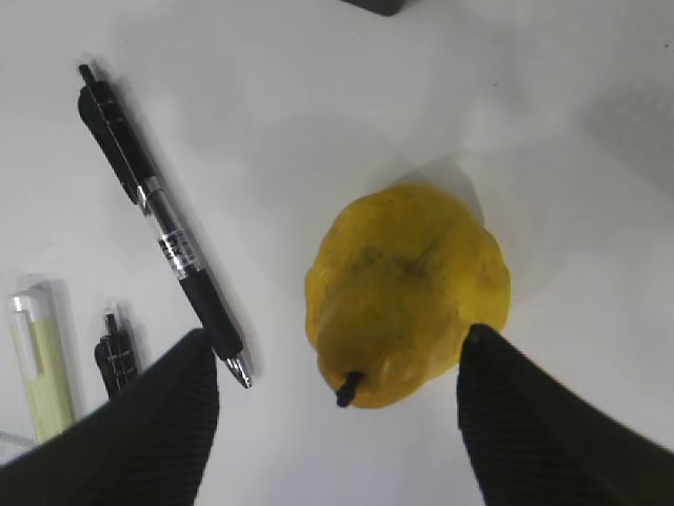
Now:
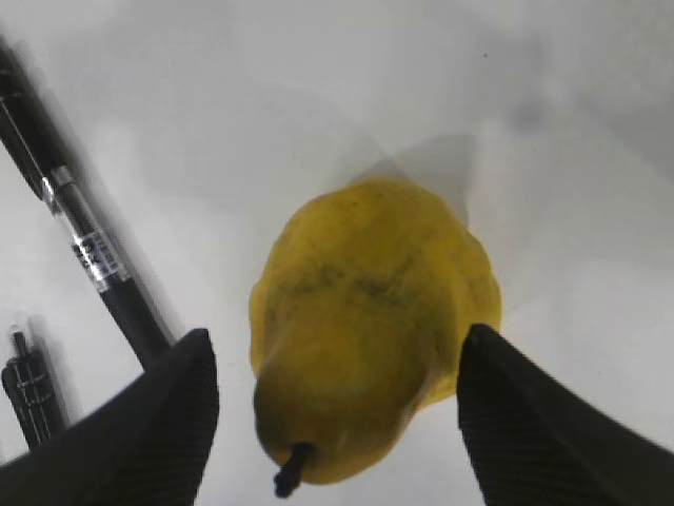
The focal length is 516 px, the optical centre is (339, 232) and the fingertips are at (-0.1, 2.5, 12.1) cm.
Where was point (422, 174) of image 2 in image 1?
[445, 181]
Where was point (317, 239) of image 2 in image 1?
[361, 229]
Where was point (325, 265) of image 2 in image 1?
[368, 247]
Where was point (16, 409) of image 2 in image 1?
[104, 378]
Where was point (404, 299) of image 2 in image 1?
[430, 272]
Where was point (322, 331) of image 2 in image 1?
[368, 293]
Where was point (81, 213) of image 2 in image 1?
[166, 214]
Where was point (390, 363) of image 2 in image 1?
[419, 318]
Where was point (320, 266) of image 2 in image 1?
[364, 248]
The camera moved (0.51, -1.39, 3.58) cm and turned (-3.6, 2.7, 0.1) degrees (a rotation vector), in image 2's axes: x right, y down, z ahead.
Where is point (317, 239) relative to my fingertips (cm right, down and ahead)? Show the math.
In image 1: (361, 229)
Lens distortion: small
With the camera's turn undone = (361, 229) rotated by (3.6, -2.7, -0.1) degrees = (337, 197)
Parallax in y = 197 - 239 = -42 px
Pixels from centre = 197 - 232 = -35 px
Depth = (focal length * move down - pixels from centre * move ahead) / parallax = (516 * (-1.39) - (-35) * 3.58) / (-42) = (-717.24 - (-125.3)) / (-42) = -591.94 / (-42) = 14.1 cm
Right of the camera = (x - centre x) * depth / focal length = (317 - 339) * 14.1 / 516 = -0.6 cm
Down from the camera = (y - centre y) * depth / focal length = (239 - 232) * 14.1 / 516 = 0.2 cm
From the fingertips = (right, down, depth) - fingertips = (-0.6, 0.2, 14.1) - (-0.1, 2.5, 12.1) = (-0.5, -2.3, 2.0) cm
Between the fingers? no
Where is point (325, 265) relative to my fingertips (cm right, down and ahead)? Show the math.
In image 1: (368, 247)
Lens distortion: small
With the camera's turn undone = (368, 247) rotated by (3.6, -2.7, -0.1) degrees = (344, 215)
Parallax in y = 215 - 265 = -50 px
Pixels from centre = 215 - 232 = -17 px
Depth = (focal length * move down - pixels from centre * move ahead) / parallax = (516 * (-1.39) - (-17) * 3.58) / (-50) = (-717.24 - (-60.86)) / (-50) = -656.38 / (-50) = 13.1 cm
Right of the camera = (x - centre x) * depth / focal length = (325 - 339) * 13.1 / 516 = -0.4 cm
Down from the camera = (y - centre y) * depth / focal length = (265 - 232) * 13.1 / 516 = 0.8 cm
From the fingertips = (right, down, depth) - fingertips = (-0.4, 0.8, 13.1) - (-0.1, 2.5, 12.1) = (-0.3, -1.7, 1.0) cm
Between the fingers? no
